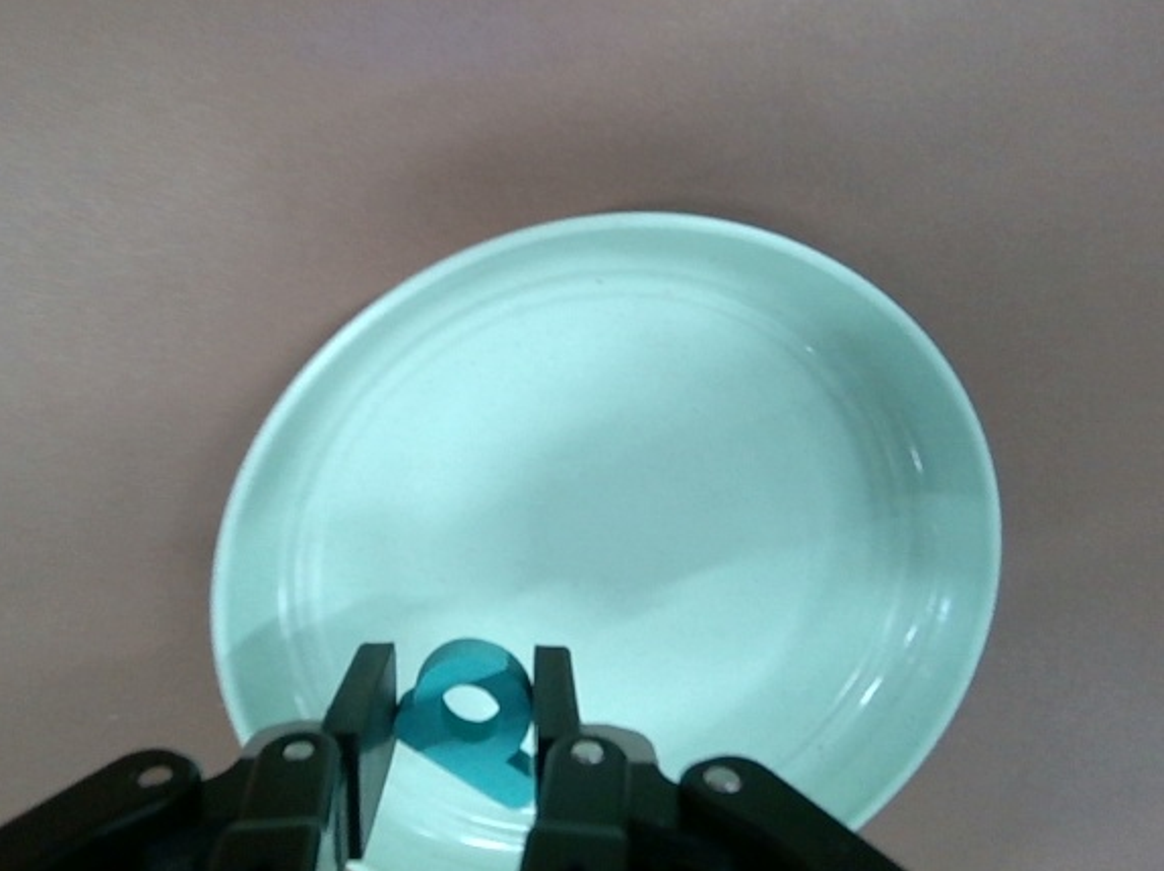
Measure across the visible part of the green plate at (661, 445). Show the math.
Actual span: about 18.7 cm
Edge pixels: (253, 446), (999, 552)
Span in pixels = sqrt((999 - 253)^2 + (552 - 446)^2) = 753 px
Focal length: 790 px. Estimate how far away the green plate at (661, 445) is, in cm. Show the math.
Distance = focal length * actual span / span in pixels = 790 * 18.7 / 753 = 19.6 cm
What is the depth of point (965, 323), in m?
0.21
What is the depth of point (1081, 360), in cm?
21.6
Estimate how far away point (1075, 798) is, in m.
0.26
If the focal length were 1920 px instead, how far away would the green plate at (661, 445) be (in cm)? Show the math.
Distance = focal length * actual span / span in pixels = 1920 * 18.7 / 753 = 47.7 cm
